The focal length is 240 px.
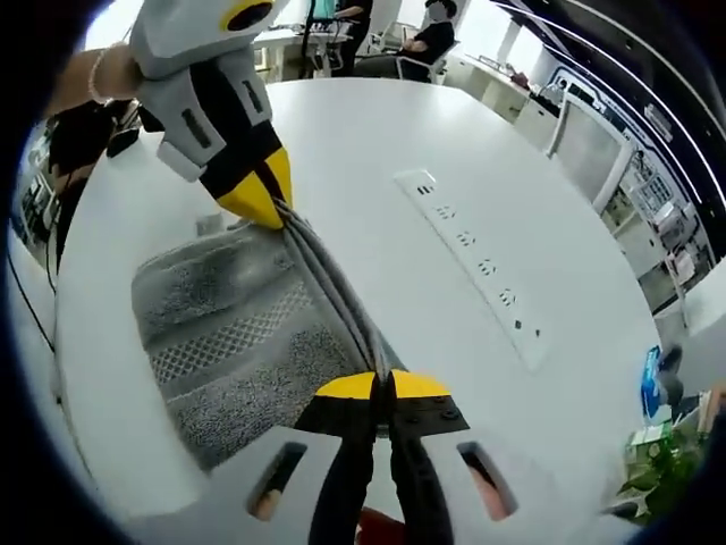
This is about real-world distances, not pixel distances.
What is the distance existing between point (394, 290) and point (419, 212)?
10.5 centimetres

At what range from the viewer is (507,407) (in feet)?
0.557

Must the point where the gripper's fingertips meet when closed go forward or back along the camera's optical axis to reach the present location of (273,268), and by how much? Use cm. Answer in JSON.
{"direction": "forward", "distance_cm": 3.0}

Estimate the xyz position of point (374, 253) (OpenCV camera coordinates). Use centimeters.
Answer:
(-0.1, -1.1, 22.5)

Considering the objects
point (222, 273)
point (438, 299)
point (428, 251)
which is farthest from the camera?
point (428, 251)

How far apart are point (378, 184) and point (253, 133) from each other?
18.0 centimetres

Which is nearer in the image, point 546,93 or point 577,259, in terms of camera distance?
point 577,259

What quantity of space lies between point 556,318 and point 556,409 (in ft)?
0.376

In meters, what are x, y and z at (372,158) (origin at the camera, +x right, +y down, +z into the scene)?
(-0.005, -0.147, 0.306)

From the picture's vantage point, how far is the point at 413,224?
0.256m

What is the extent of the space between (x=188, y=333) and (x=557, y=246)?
0.468m

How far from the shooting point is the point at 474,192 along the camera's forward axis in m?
0.317

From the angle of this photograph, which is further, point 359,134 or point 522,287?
point 359,134

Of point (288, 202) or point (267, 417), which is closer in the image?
point (267, 417)

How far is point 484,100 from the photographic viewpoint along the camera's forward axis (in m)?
2.328

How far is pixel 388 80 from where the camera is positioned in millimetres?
556

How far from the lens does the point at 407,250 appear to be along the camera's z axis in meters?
0.236

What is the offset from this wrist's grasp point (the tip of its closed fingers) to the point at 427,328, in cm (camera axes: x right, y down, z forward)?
(3.2, -0.2, 6.9)

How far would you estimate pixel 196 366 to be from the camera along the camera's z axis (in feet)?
0.372

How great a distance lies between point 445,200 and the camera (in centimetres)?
29.0

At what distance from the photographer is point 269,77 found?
6.844 feet

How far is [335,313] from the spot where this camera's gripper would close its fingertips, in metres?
0.046

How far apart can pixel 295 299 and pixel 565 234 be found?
447mm

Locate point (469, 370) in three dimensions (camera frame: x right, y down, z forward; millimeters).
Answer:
(81, 92, 184)

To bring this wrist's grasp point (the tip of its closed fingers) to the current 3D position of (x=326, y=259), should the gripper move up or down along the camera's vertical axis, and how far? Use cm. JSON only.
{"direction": "up", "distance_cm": 5.9}

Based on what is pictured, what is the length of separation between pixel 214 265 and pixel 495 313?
0.841 feet

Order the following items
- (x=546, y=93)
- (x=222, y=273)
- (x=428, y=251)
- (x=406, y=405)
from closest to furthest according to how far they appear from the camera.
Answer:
(x=406, y=405) < (x=222, y=273) < (x=428, y=251) < (x=546, y=93)
